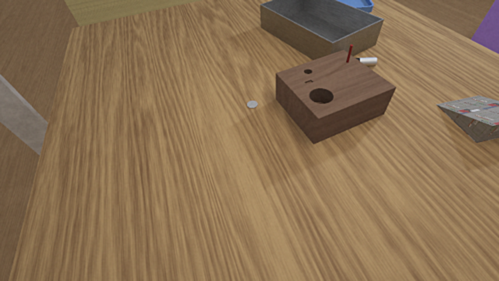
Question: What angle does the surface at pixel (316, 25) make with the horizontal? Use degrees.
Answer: 0

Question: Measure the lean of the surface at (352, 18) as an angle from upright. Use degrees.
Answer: 0

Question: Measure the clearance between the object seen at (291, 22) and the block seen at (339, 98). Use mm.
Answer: 30

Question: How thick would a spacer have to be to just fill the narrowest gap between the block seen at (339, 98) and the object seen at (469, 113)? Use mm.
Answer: 100

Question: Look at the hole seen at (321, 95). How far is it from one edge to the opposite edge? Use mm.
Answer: 39

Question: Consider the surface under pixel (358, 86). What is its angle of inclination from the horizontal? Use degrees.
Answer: 0

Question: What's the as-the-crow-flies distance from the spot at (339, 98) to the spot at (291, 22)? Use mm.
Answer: 278

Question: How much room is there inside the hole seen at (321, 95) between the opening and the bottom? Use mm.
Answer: 30

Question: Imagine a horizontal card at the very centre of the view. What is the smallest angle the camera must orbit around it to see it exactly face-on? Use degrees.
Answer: 40

